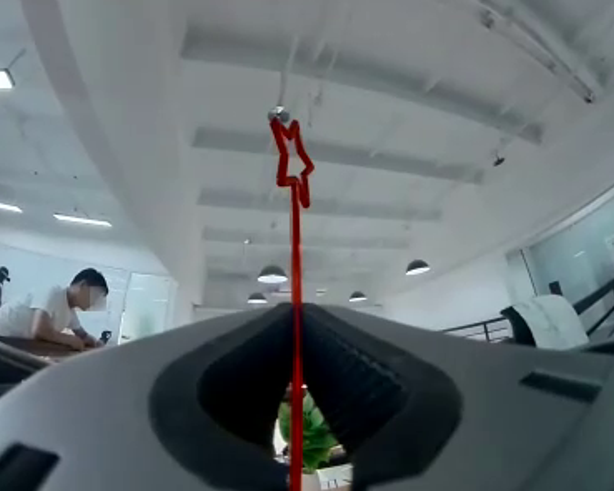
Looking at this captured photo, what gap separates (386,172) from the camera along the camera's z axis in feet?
13.605

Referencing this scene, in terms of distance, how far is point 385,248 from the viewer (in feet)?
21.767

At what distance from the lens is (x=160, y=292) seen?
483.5 centimetres

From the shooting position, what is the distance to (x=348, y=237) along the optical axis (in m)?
6.389

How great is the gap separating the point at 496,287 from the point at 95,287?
6385 millimetres

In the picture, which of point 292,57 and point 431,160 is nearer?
point 292,57

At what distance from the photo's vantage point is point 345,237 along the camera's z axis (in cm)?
637.5

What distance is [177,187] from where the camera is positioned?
122.08 inches

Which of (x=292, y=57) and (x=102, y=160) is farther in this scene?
(x=292, y=57)

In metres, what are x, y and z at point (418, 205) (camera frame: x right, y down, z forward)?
(2.523, -0.818, 5.418)

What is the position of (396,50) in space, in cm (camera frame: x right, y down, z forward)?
(99.8, -197.1, 204.0)

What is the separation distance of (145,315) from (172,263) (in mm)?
1908

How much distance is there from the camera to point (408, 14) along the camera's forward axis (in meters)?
1.625

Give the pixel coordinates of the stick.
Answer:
[297, 317]

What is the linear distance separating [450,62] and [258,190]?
359.2 centimetres

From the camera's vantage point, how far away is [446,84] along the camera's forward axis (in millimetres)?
2453

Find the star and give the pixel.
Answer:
(290, 158)

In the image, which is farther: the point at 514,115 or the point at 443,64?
the point at 514,115

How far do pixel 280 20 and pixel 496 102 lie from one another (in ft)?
10.337
